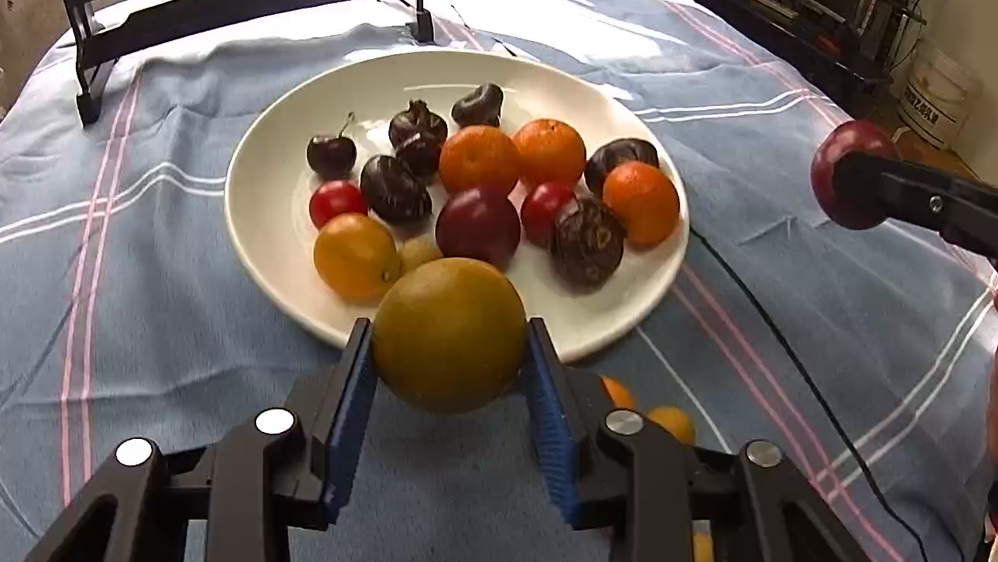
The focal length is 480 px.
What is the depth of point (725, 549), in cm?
5.5
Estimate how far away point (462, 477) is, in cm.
16.7
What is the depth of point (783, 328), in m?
0.212
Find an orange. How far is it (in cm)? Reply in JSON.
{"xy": [640, 193], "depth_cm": 22.3}
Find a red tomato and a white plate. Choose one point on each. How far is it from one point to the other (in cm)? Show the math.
Red tomato: pixel (339, 197), depth: about 23.0 cm
White plate: pixel (270, 183), depth: about 25.7 cm
Gap in the image plane: about 4.8 cm
Depth gap = 25.7 - 23.0 = 2.7 cm
Straight-line distance = sqrt(gap in the image plane^2 + depth gap^2) = sqrt(4.8^2 + 2.7^2) = 5.5 cm
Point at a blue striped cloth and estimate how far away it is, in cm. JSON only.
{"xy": [90, 309], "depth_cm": 20.3}
